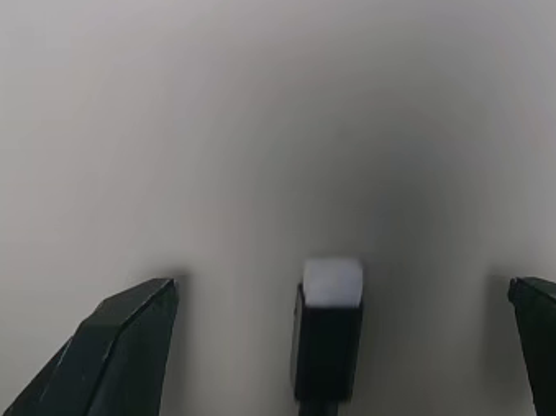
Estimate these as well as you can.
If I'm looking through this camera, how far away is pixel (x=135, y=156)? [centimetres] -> 12.6 cm
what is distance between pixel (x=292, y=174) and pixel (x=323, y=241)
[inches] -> 0.6 in
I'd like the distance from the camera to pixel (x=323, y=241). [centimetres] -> 13.5 cm
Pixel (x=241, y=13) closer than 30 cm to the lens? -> Yes
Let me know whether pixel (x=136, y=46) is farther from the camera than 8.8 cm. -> Yes
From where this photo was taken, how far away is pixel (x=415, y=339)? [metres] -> 0.145 m
